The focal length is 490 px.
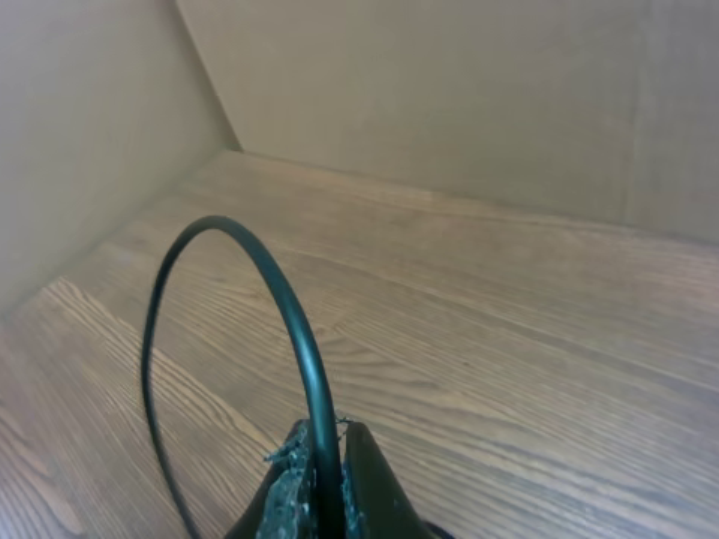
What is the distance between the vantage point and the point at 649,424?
363 millimetres

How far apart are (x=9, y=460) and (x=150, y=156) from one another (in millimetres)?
531

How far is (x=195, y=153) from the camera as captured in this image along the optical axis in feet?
3.004

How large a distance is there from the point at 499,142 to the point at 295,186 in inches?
13.40

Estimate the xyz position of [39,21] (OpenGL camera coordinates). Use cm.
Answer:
(-45.5, 35.3, -66.7)

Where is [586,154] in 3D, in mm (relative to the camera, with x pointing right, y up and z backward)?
(225, 114, -488)

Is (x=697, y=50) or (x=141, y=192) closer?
(x=697, y=50)

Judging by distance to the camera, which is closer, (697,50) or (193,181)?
(697,50)

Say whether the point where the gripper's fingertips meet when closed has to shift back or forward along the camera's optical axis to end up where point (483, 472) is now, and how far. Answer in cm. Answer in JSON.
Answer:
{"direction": "forward", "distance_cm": 27.6}

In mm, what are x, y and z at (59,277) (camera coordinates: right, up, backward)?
(-490, -13, -772)

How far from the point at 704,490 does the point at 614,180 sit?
285mm

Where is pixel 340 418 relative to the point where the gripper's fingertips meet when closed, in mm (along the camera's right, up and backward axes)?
(-13, -97, -335)

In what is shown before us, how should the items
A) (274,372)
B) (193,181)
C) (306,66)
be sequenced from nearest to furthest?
1. (274,372)
2. (306,66)
3. (193,181)

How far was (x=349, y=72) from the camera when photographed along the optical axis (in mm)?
613

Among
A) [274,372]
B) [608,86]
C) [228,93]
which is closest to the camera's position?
[608,86]

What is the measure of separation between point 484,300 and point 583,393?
0.130 meters

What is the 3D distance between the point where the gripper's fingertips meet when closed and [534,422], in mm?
336

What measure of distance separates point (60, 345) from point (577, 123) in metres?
0.679

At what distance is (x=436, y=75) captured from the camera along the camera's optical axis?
536 millimetres

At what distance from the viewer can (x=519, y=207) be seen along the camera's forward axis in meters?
0.580

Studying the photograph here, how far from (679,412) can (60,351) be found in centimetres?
68.6

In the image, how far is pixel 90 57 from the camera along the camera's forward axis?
729 mm

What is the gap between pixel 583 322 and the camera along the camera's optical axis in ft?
1.446

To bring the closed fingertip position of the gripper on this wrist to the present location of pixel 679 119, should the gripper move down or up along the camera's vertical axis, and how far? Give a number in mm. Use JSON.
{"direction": "up", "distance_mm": 161}

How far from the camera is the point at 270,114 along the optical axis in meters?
0.787

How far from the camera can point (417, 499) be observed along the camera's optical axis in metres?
0.369
